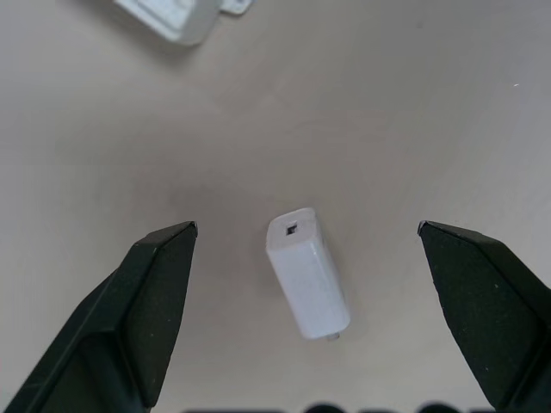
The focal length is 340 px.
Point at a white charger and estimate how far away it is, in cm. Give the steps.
Pixel: (307, 274)
Edges: (284, 214), (329, 337)
Size in the image = √((329 − 284)² + (337 − 214)²) = 131 px
Actual size ≈ 5.6 cm
Distance = focal length × actual size ÷ size in the image = 340 × 5.6 ÷ 131 = 14.5 cm
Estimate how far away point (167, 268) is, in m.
0.08
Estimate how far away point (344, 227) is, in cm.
15.6
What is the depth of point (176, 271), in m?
0.08
